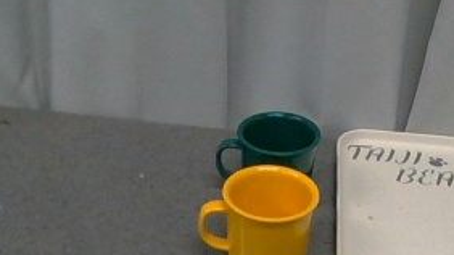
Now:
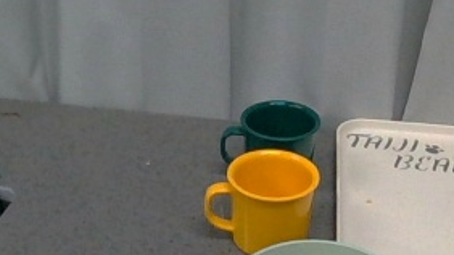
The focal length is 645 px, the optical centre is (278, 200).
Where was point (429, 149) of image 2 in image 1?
[432, 162]
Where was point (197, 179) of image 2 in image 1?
[192, 193]
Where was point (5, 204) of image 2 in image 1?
out of view
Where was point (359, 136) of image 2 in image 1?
[361, 147]
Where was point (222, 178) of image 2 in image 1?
[218, 194]
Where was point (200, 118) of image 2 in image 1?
[196, 127]
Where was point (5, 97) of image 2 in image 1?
out of view
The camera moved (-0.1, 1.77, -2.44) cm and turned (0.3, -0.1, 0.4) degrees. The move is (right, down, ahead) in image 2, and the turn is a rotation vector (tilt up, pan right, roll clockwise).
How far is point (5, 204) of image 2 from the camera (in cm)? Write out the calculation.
Match in image 1: out of view, so can't triangulate
Depth ≈ 63.2 cm
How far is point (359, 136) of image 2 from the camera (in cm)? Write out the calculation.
Match in image 1: (361, 147)
Lens distortion: small
Corrected for the turn = (361, 147) rotated by (-0.3, 0.1, -0.4) degrees = (362, 150)
Parallax in y = 150 − 136 = 14 px
Pixels from centre = 150 − 200 = -50 px
Depth = (focal length × move down − pixels from centre × move ahead) ÷ parallax = (645 × 1.77 − (-50) × (-2.44)) ÷ 14 = (1141.65 − 122) ÷ 14 = 1019.65 ÷ 14 = 72.8 cm
